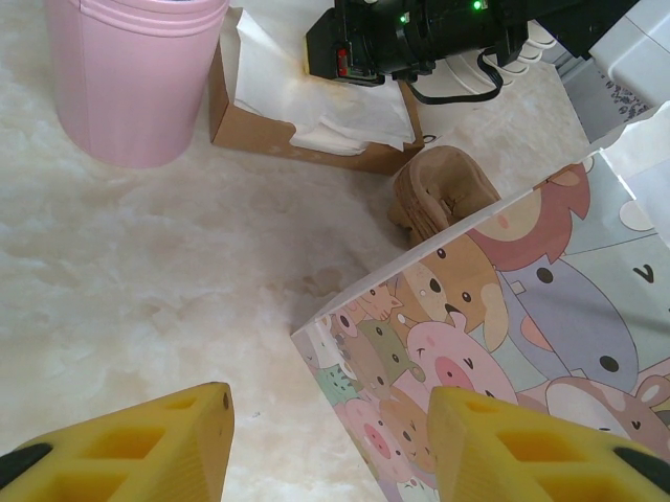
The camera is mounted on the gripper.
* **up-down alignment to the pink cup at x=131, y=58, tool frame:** 0.071 m up
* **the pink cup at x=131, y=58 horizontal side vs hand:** left
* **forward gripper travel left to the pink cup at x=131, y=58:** 0.194 m
